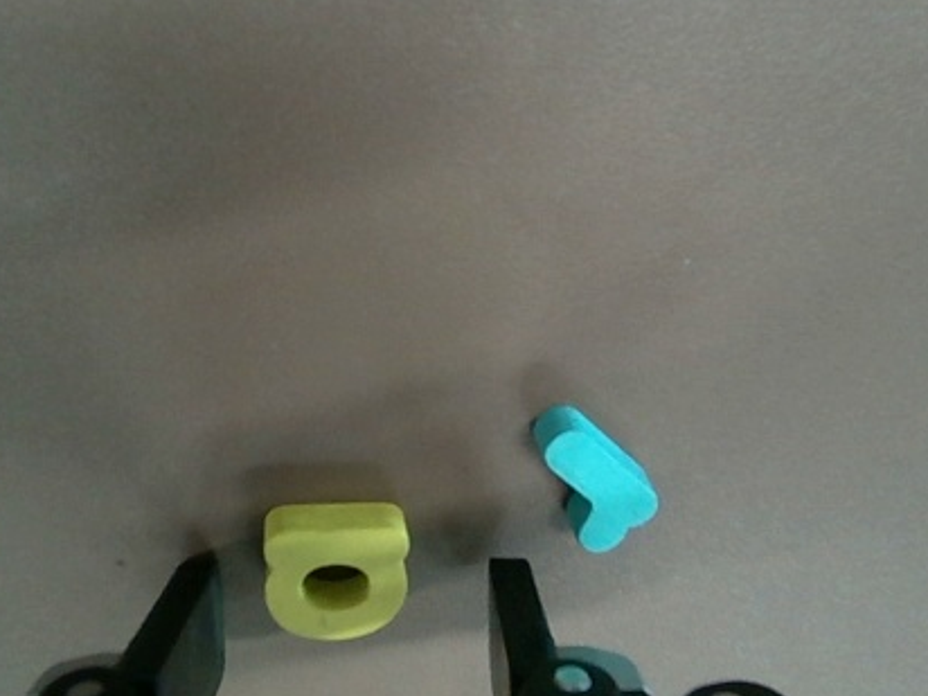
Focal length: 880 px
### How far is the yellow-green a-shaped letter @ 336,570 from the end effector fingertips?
1.4cm.

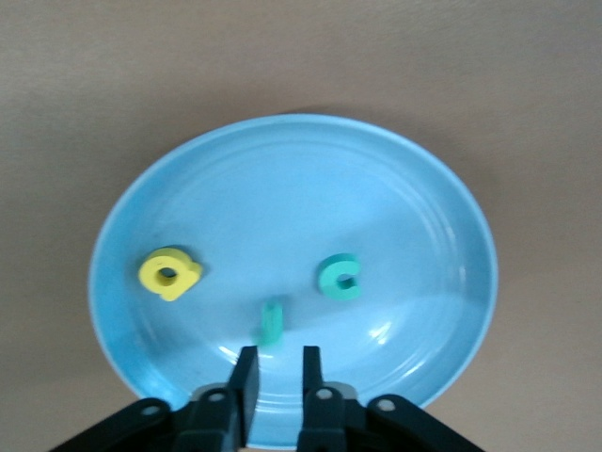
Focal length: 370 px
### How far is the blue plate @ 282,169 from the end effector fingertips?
9.0cm.

